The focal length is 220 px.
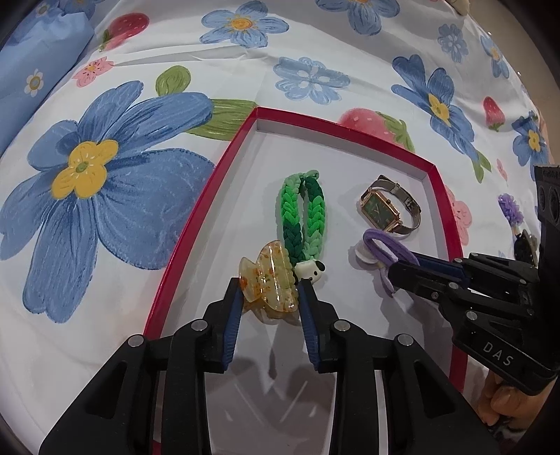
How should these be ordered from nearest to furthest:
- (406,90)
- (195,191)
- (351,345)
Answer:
(351,345), (195,191), (406,90)

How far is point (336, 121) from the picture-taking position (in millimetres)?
229

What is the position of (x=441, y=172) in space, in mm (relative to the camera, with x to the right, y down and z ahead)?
(229, -77, 213)

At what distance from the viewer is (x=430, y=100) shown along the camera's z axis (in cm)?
29.5

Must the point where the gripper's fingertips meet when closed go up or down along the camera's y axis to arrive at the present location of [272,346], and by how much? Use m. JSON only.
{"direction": "down", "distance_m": 0.033}

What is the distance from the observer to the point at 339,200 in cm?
17.1

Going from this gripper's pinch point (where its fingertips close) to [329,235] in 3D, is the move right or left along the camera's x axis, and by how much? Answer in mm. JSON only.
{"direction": "right", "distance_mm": 44}

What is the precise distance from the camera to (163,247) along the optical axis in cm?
12.5

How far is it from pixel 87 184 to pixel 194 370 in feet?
0.59

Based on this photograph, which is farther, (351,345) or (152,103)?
(152,103)

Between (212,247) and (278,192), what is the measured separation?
0.220ft

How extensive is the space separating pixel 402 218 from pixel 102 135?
0.31m

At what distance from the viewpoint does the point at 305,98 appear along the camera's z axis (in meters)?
0.24

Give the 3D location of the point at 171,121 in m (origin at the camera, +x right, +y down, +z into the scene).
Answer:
(-0.095, -0.105, 0.175)

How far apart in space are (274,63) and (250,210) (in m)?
0.24

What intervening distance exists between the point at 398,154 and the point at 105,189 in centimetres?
28.1

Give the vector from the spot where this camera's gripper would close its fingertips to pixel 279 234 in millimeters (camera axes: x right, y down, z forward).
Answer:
(7, -32, 19)

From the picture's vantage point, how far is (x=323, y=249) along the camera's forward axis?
5.87 inches

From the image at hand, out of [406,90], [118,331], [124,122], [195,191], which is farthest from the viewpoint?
[406,90]

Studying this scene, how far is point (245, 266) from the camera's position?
11.1cm

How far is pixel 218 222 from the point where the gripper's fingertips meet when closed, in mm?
55

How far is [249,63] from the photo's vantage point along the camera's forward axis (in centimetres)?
23.6

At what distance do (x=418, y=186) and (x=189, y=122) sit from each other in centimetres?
24.9

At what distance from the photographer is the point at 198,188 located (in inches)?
5.90

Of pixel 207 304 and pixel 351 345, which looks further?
pixel 207 304

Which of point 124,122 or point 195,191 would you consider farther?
point 124,122

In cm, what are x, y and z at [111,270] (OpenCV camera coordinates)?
(-10.2, 2.6, 10.9)
